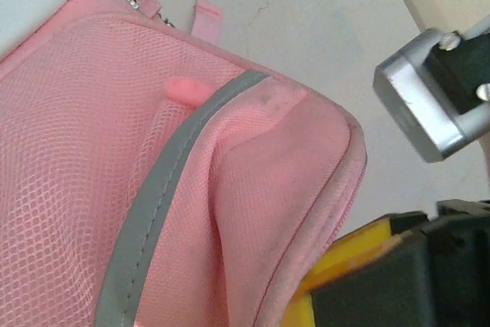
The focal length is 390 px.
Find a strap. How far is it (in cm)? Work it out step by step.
Pixel: (206, 27)
Opposite edges: (194, 19), (220, 23)
Size in pixels = √((220 - 194)² + (23 - 19)²) = 26 px
Real size ≈ 2.5 cm
Depth = focal length · real size / size in pixels = 390 · 2.5 / 26 = 37.5 cm
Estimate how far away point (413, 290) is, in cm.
10.9
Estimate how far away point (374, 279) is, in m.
0.113
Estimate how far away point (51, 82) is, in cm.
16.0
